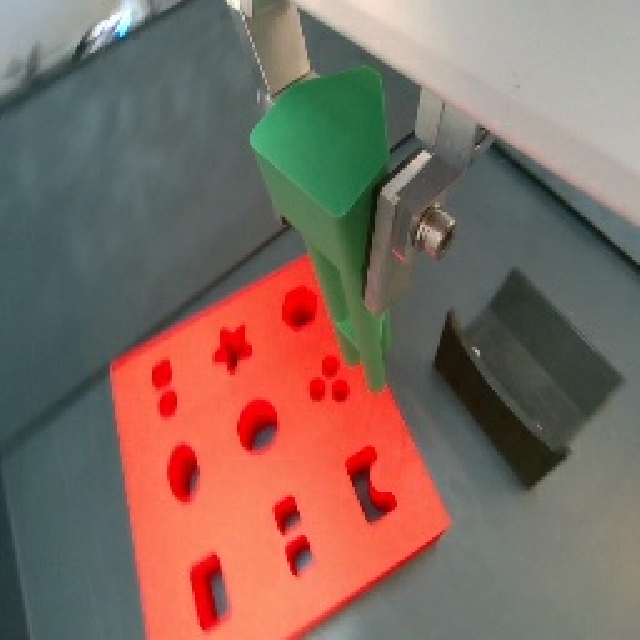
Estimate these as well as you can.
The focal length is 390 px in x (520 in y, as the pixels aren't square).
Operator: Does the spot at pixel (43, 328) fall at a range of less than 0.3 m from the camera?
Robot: nope
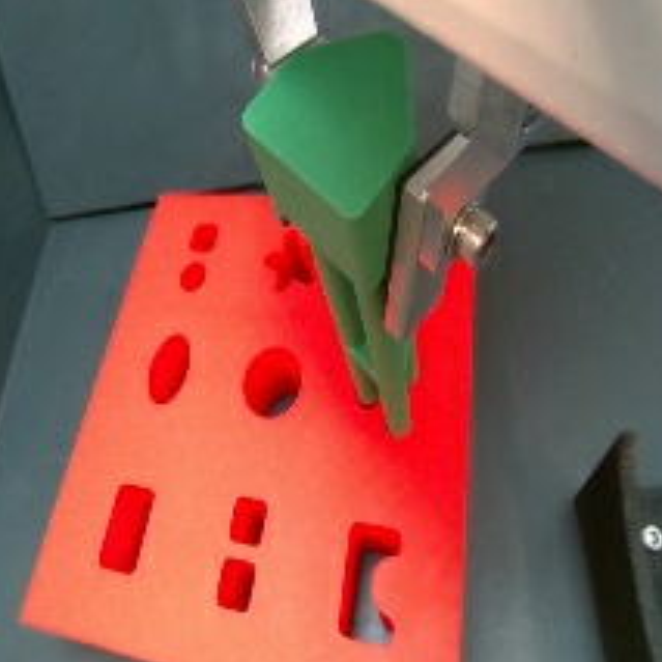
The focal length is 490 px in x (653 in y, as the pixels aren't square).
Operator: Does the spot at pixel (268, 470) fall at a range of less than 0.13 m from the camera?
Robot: nope
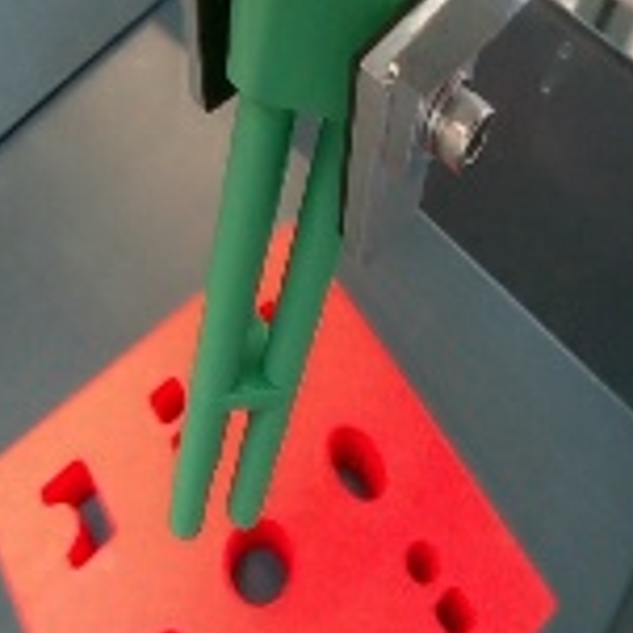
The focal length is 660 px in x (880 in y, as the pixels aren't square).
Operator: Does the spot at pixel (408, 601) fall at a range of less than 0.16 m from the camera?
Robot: nope
